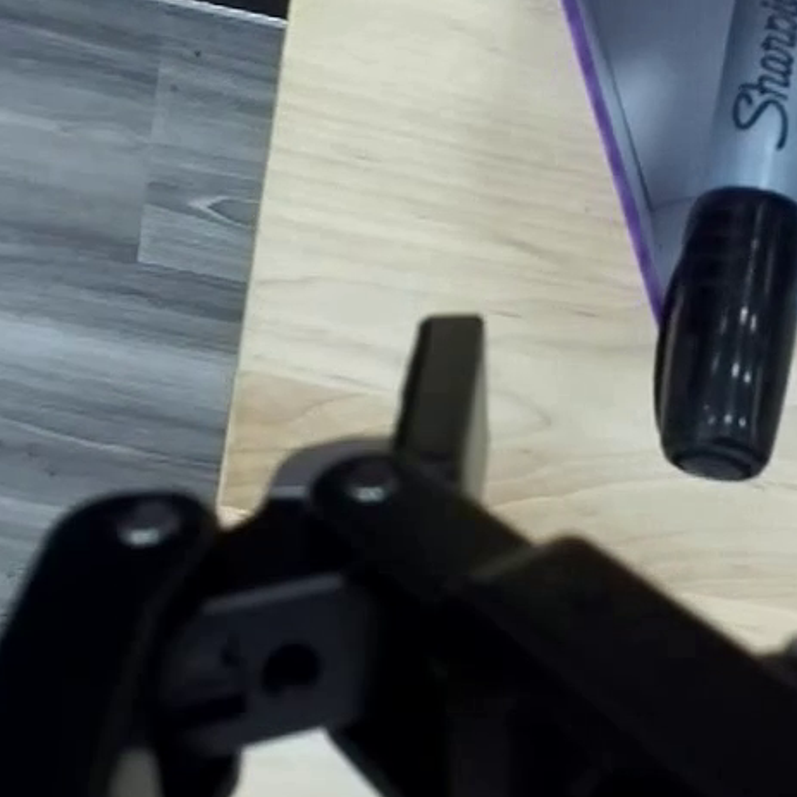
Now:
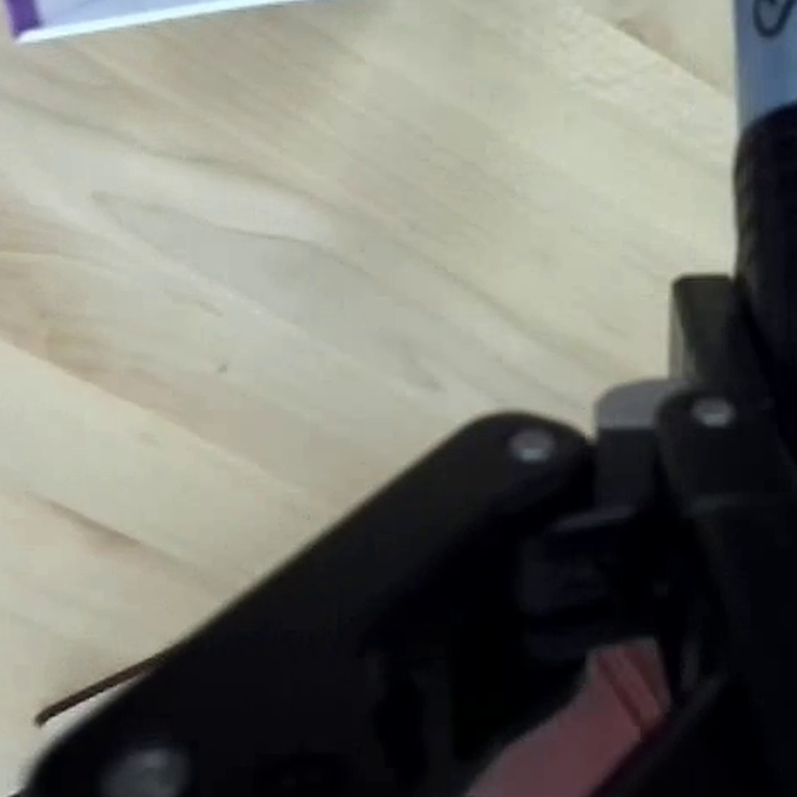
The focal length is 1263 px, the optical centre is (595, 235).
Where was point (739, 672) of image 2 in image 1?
on the gripper
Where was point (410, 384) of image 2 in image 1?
out of view
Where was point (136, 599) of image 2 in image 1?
hidden
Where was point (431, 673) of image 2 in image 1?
on the gripper
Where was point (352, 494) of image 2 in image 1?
out of view
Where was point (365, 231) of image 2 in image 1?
out of view
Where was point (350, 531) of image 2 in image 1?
on the gripper
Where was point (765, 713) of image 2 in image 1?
on the gripper
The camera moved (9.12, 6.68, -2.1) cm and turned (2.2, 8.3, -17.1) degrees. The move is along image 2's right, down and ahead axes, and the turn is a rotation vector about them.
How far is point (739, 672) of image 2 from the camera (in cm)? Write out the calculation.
Same point in image 1: it moves with the camera, so can't triangulate
Depth by eye ≈ 8.6 cm
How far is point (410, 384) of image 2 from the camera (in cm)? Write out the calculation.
Same point in image 1: out of view, so can't triangulate
Depth by eye ≈ 37.5 cm
